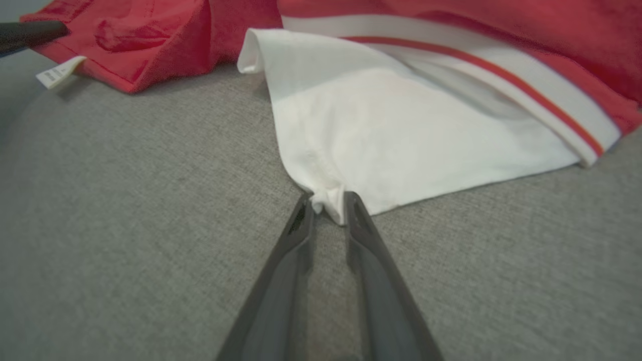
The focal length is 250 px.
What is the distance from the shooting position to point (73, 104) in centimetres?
16.8

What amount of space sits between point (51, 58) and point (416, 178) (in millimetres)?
283

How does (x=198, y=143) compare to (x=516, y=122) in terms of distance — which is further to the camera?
(x=198, y=143)

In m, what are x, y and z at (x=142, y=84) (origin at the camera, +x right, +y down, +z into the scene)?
(-0.116, -0.062, 0.160)

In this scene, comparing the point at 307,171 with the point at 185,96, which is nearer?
the point at 307,171

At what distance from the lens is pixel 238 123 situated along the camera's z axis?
0.142m

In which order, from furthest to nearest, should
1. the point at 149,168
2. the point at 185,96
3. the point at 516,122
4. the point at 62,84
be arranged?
the point at 62,84, the point at 185,96, the point at 149,168, the point at 516,122

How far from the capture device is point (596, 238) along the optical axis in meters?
0.087

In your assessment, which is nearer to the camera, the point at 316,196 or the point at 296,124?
the point at 316,196

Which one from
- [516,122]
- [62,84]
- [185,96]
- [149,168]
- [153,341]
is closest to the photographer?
[153,341]

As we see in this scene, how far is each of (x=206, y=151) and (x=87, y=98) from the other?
11.7cm

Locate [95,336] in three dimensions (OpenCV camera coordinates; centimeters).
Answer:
(-8.9, 6.3, 9.3)

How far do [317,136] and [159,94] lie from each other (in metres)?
0.118

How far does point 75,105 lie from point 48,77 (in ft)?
0.088

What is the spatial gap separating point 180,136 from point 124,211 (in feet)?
0.160

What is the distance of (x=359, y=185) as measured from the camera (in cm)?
10.8

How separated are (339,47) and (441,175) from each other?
0.083m

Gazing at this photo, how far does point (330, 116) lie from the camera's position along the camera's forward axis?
0.412ft

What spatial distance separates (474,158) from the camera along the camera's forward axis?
110 millimetres

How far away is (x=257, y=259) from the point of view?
0.102 m

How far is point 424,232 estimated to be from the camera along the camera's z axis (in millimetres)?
98

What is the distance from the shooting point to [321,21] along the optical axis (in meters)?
0.135

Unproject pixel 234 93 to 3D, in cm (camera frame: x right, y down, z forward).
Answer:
(-5.3, -5.4, 15.5)
